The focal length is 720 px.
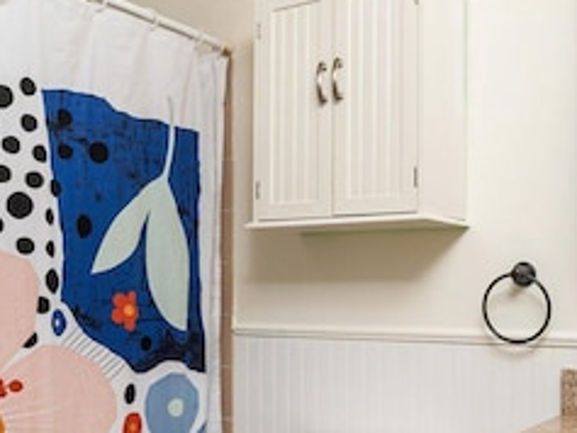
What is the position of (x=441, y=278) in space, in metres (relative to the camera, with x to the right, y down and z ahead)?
(0.38, 0.15, 1.71)

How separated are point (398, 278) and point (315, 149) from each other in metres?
0.38

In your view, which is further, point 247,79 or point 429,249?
point 247,79

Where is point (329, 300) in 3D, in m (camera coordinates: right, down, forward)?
(0.12, 0.23, 1.93)

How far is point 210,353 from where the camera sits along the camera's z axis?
2082 mm

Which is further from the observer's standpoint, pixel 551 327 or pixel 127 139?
pixel 127 139

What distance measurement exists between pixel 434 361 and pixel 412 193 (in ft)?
1.42

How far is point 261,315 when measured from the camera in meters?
2.08

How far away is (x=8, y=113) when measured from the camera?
5.69 ft

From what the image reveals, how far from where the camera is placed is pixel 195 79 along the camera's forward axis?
213 cm

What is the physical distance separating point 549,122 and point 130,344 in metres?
1.15

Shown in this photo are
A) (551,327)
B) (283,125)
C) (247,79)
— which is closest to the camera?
(551,327)

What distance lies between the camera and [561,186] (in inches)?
60.7

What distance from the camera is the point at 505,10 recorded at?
1673 millimetres

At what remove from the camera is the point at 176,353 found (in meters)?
1.99

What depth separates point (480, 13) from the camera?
1.71 metres

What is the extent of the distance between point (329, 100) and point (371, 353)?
0.63 meters

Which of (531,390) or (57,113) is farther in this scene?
(57,113)

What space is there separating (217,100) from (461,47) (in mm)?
780

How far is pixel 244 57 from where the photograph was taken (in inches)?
88.3

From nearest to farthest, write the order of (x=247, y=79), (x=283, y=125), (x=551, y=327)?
(x=551, y=327) < (x=283, y=125) < (x=247, y=79)

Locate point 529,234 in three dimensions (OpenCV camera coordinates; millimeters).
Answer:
(551, 40, 1577)

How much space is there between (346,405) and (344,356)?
127 millimetres
